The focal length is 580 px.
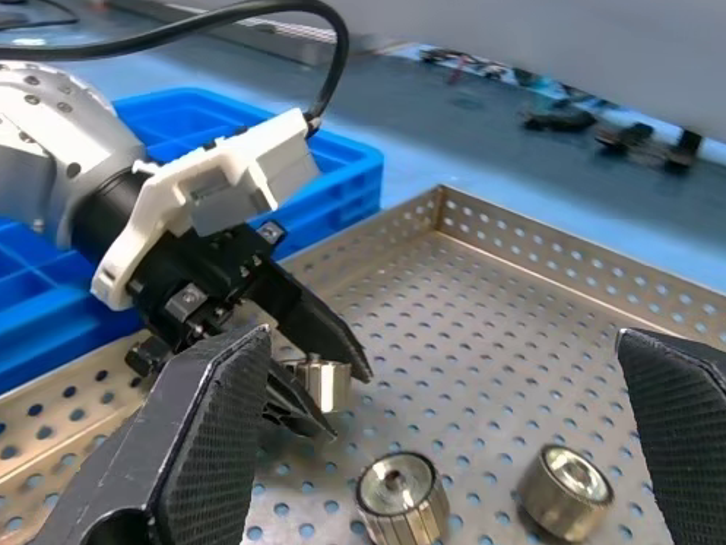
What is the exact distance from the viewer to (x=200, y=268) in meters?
0.248

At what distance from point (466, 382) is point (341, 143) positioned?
0.766 feet

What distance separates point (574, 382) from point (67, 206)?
27.5cm

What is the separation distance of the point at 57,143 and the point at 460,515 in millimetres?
231

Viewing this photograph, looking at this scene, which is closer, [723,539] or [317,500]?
[723,539]

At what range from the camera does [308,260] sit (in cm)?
35.4

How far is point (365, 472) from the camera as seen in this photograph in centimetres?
24.0

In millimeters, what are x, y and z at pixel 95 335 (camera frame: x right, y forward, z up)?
(-129, 278, -31)

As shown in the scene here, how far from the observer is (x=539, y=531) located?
24.2 centimetres

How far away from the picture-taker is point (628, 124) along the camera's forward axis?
0.772 meters

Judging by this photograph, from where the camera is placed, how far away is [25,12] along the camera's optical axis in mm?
1099

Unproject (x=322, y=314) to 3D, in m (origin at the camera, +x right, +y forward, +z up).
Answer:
(-0.020, 0.275, -0.021)

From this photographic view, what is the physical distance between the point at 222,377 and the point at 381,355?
0.258 m

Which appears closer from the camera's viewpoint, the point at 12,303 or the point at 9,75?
the point at 9,75

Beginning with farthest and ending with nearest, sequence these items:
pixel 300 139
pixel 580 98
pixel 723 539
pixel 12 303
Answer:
pixel 580 98
pixel 12 303
pixel 300 139
pixel 723 539

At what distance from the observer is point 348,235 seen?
378 millimetres

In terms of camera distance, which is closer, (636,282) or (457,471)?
(457,471)

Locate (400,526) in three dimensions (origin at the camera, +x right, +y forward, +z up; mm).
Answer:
(14, 217, -98)

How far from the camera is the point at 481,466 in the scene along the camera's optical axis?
0.883 feet

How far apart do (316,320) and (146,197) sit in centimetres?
9.5

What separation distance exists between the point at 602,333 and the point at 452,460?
15.7cm

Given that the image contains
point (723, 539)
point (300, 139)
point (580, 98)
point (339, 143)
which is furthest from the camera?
point (580, 98)

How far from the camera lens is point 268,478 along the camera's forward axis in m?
0.255
